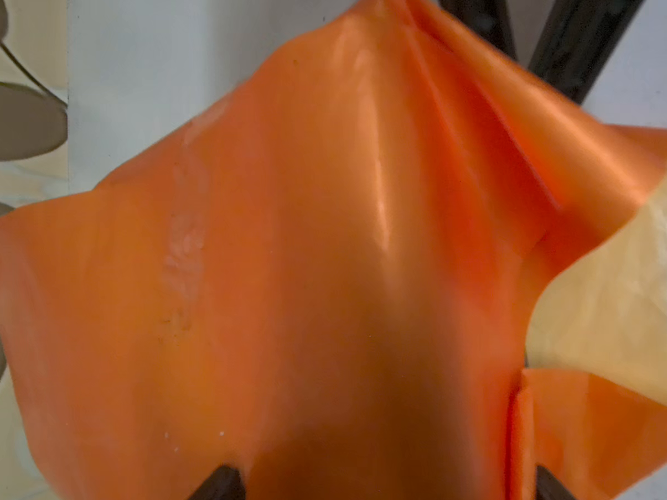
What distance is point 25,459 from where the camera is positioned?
40.4 centimetres

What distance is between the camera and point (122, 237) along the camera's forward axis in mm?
139

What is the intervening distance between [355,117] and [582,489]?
0.401 ft

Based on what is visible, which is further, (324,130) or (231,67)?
(231,67)

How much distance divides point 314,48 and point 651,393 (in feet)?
0.411

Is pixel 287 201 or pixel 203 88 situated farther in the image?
pixel 203 88

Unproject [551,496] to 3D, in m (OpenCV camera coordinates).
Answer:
(0.047, 0.050, 0.071)

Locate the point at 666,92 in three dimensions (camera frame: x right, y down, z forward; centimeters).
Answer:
(9.9, -4.4, 10.1)

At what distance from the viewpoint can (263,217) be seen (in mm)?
94

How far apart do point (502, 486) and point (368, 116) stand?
0.249ft

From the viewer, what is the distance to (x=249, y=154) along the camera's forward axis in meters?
0.099

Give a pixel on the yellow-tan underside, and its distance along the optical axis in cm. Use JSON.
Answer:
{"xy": [658, 300], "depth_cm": 9.5}

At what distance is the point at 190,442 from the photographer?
10.9 cm

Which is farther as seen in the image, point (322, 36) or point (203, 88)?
point (203, 88)

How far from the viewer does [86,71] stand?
1.322ft

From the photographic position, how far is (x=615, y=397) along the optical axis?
101mm

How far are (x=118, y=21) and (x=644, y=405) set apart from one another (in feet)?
1.442

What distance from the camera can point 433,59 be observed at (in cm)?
7.8
